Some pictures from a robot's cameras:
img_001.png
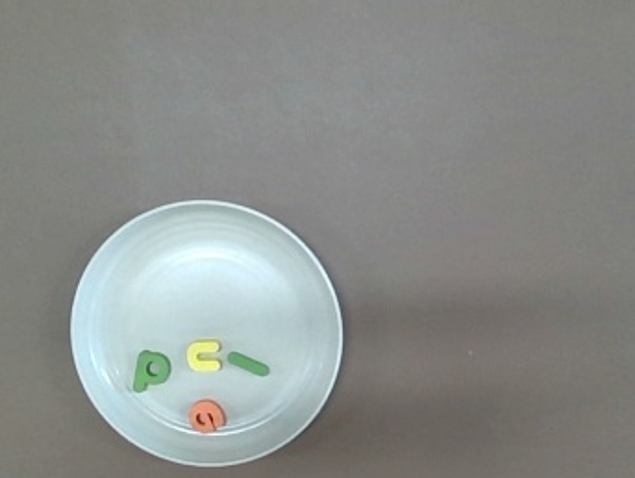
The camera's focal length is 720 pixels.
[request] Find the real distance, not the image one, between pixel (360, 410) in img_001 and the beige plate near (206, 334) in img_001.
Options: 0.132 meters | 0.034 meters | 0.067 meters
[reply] 0.132 meters
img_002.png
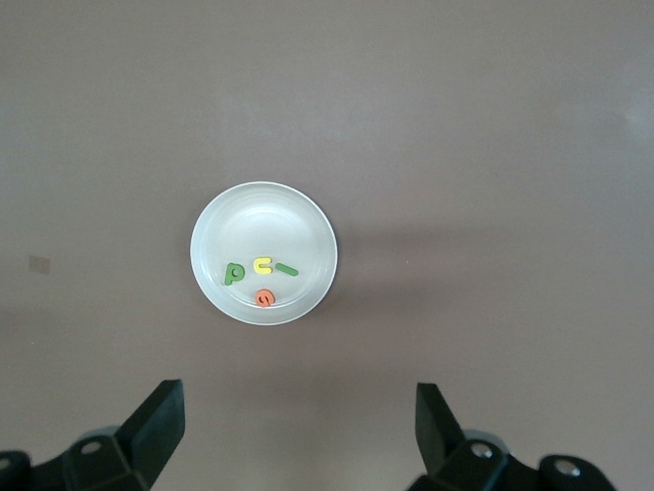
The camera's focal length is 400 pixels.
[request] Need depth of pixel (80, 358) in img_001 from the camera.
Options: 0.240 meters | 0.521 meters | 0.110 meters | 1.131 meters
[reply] 0.521 meters
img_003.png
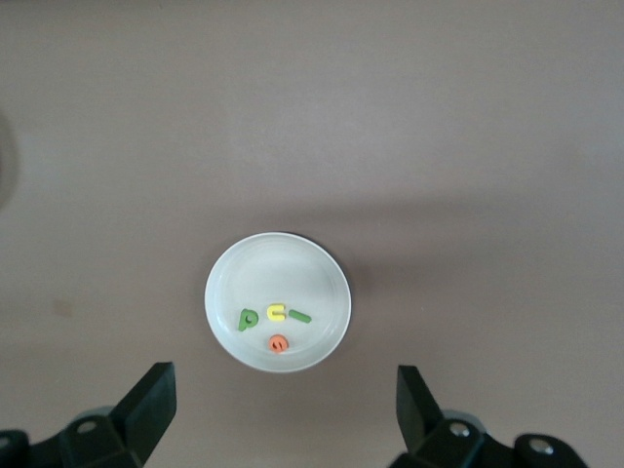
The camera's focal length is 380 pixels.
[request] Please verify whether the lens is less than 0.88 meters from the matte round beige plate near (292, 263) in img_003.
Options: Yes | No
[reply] Yes
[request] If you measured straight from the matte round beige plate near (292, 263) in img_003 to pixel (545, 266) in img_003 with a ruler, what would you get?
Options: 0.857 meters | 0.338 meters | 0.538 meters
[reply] 0.338 meters
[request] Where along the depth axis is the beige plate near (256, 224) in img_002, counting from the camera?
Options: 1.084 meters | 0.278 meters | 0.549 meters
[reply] 0.549 meters
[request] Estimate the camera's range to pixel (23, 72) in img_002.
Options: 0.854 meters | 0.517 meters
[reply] 0.517 meters
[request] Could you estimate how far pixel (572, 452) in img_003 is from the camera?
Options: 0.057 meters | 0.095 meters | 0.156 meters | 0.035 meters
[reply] 0.095 meters
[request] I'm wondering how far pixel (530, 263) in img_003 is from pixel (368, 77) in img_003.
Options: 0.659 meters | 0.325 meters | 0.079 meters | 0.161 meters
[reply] 0.325 meters
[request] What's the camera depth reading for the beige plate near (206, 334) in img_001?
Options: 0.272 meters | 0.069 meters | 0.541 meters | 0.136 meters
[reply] 0.541 meters
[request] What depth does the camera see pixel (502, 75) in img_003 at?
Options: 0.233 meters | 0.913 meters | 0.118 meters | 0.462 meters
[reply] 0.462 meters
